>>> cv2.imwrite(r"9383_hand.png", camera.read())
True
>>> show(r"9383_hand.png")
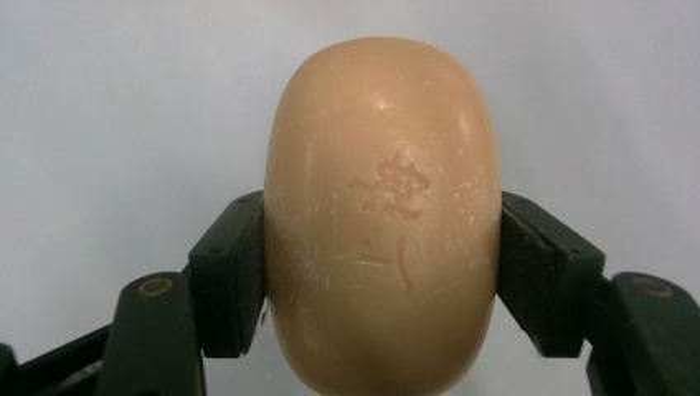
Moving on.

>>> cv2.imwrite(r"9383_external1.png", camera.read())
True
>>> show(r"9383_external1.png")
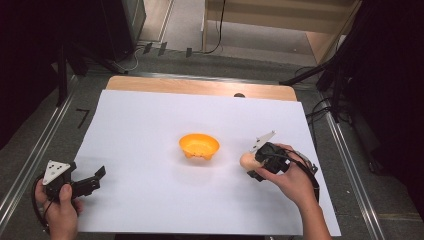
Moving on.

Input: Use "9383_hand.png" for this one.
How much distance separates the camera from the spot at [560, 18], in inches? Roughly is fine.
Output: 6 inches
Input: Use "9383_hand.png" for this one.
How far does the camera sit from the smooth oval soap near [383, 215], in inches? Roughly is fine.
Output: 3 inches
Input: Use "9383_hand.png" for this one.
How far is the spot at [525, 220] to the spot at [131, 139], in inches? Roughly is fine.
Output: 6 inches
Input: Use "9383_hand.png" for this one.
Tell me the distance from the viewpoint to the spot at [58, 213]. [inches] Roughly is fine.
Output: 5 inches
